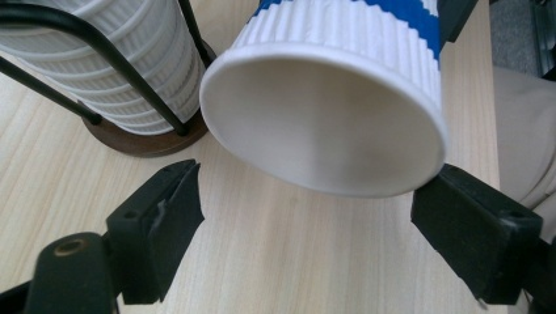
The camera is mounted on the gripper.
Along the viewing direction, how far away is point (527, 24), in centimeters? A rough figure will do. Just the number.
Answer:
108
What's the z-distance of point (344, 240) from the camera, in centimeters? A rough figure will do. Just the number.
Answer:
20
Please report the distance between the lens and point (470, 221). In centimeters, please. A rough figure will do. Just the number.
Answer:
6
Give me the depth of point (445, 182). In centimeters, please. A rough figure will do. Just the number.
Answer:
7
Please tell me the depth of point (525, 153) as seen from the camera. In centimeters, please. A rough figure will do. Just the number.
Answer:
29
If you stretched a string from point (445, 182) straight to point (344, 240), how long would it be, in centimeters? A rough figure will do. Just the number.
Answer:
13
Determine the distance from point (218, 54) to point (470, 221). In centimeters, please. A rough figure will do. Just the number.
Answer:
22
